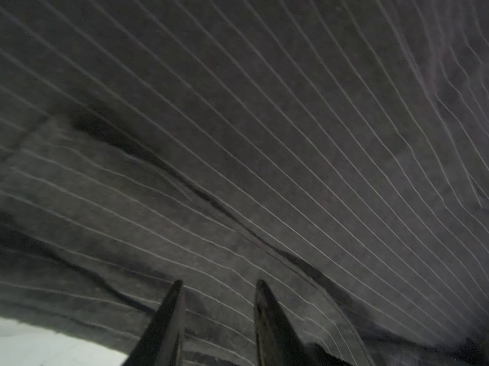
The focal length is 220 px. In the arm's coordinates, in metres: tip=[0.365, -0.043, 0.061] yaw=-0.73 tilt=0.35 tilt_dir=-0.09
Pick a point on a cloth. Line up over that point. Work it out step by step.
Cloth: pixel (217, 134)
Spot straight below the gripper: (200, 238)
Offset right in the picture ≈ 0.010 m
Offset up in the picture ≈ 0.060 m
Picture right, in the arm's axes = (cos(yaw), sin(yaw)) = (cos(-0.73), sin(-0.73)) = (0.745, -0.667)
Picture up, in the arm's axes = (-sin(yaw), cos(yaw)) = (0.667, 0.745)
Move = offset right × picture right + offset up × picture up = 0.010 × (0.745, -0.667) + 0.060 × (0.667, 0.745) = (0.047, 0.038) m
Goal = tip + move = (0.365, -0.043) + (0.047, 0.038) = (0.412, -0.005) m
Length of the move = √(0.047² + 0.038²) = 0.060 m
Lined up to begin with (within 0.02 m)? 0.060 ≥ 0.02, so no
